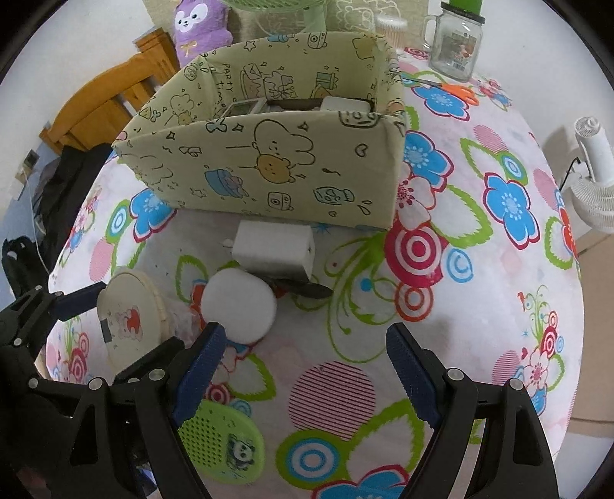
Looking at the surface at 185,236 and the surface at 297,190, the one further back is the surface at 185,236.
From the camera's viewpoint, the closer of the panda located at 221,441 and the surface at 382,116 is the surface at 382,116.
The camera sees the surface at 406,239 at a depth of 164 millimeters.
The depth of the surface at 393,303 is 151 millimeters.
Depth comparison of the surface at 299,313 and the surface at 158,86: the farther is the surface at 158,86.
